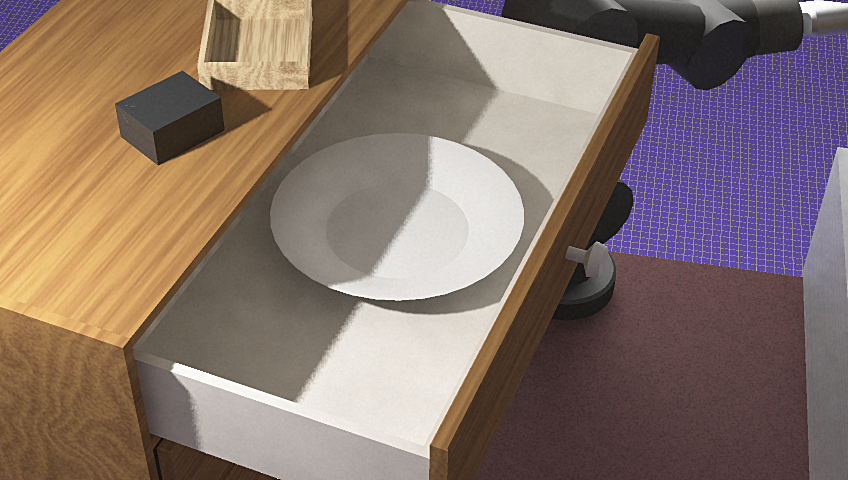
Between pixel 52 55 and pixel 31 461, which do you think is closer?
pixel 31 461

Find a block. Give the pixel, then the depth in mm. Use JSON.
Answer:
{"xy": [170, 117], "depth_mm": 964}

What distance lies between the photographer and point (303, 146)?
1.153 meters

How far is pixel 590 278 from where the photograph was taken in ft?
5.245

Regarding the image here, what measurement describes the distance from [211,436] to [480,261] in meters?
0.259

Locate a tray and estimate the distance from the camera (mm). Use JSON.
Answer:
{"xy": [256, 45], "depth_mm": 1085}

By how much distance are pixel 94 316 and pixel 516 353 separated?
0.935 feet

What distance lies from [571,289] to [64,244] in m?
0.801

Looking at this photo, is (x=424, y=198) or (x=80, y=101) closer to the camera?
(x=80, y=101)

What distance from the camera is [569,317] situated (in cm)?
158.6

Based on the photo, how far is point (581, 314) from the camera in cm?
158.6

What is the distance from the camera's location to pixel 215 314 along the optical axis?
1000mm

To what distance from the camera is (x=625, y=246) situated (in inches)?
114.25

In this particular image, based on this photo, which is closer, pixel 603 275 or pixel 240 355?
pixel 240 355

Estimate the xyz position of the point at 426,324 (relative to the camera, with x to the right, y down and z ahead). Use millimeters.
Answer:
(2, 64, 994)

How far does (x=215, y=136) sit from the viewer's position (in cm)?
99.9

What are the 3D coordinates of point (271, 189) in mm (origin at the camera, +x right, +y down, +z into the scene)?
(-129, -43, 1109)

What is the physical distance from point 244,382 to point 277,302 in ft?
0.274

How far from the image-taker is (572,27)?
1.300m
